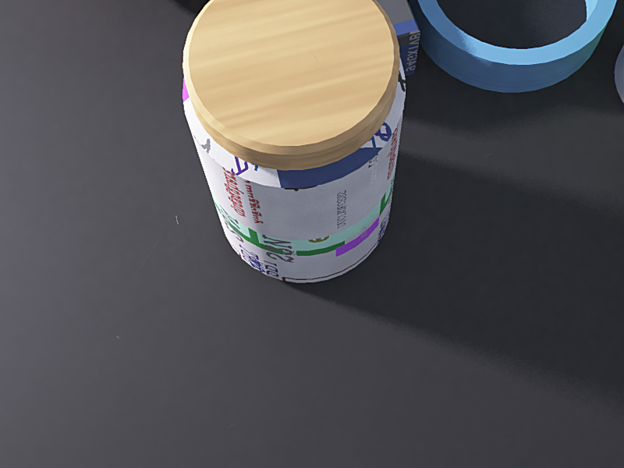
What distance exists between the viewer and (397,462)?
0.36 meters

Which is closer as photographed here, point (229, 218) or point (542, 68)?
point (229, 218)

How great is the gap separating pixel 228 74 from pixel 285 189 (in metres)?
0.04

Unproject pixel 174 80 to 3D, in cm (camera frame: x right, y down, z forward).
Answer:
(-6.4, -7.1, 42.5)

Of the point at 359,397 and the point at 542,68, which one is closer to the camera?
the point at 359,397

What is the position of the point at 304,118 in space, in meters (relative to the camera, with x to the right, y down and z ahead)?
(-0.002, -0.035, 0.277)

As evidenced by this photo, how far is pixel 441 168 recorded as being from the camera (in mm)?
405

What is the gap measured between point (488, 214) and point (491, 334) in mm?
54

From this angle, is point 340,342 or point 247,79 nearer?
point 247,79

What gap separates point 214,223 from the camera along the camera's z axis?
15.71 inches

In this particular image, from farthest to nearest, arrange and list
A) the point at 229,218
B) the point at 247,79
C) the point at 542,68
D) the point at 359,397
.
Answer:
the point at 542,68 > the point at 359,397 > the point at 229,218 > the point at 247,79

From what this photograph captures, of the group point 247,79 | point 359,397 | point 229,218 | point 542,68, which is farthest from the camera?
point 542,68

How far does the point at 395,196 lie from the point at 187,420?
13.0 cm

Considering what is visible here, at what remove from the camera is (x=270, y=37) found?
0.29m

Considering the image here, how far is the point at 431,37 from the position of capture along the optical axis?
0.41 metres

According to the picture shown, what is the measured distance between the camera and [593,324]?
37.8cm

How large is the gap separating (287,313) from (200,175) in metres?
0.07

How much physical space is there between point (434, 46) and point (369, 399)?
0.16m

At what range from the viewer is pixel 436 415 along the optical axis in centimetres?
36.7

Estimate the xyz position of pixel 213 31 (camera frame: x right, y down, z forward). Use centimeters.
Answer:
(-3.1, -6.4, 28.9)

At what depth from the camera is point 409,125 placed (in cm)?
41.3

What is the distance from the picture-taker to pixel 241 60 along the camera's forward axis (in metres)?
0.28

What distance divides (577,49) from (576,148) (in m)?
0.04
